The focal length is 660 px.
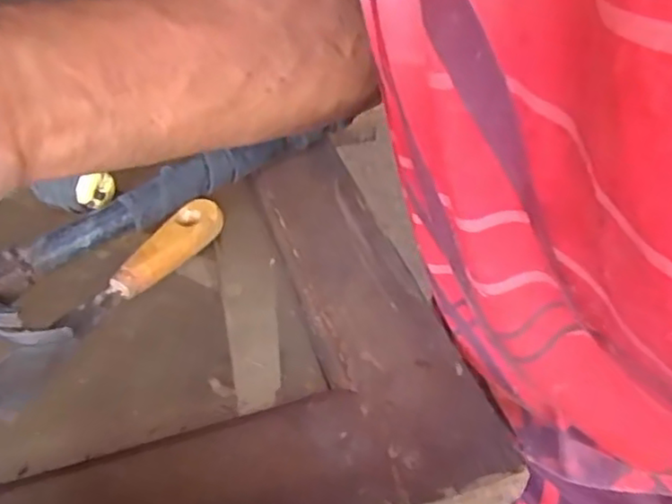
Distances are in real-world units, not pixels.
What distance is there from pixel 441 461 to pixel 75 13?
236mm

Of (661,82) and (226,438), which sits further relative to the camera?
(226,438)

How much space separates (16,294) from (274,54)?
20.5 cm

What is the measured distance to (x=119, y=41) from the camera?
0.251 metres

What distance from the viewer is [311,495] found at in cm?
28.7

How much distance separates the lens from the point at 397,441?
0.305 metres

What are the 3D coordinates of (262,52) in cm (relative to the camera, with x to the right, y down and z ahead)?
(-3.2, -8.7, 29.3)

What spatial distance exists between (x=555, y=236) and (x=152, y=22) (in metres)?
0.173

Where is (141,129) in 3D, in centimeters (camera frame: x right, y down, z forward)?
(-7.7, -4.8, 26.5)

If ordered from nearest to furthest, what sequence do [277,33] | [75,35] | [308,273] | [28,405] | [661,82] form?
[661,82]
[75,35]
[277,33]
[28,405]
[308,273]

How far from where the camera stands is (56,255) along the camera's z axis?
383mm

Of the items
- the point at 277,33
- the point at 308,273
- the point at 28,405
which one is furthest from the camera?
the point at 308,273

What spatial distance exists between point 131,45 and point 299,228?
185 millimetres

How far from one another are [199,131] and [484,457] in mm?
194

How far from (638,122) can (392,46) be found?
0.134m

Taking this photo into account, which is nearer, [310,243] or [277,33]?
[277,33]

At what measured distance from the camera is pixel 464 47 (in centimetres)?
21.8

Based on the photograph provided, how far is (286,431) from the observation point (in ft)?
1.008

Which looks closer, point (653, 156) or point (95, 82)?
point (653, 156)

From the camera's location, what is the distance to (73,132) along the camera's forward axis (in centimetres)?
24.4

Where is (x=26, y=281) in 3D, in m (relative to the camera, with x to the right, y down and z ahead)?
(-0.174, 0.017, 0.378)

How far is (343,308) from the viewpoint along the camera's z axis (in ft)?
1.188

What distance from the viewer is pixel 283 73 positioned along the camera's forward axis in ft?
0.985
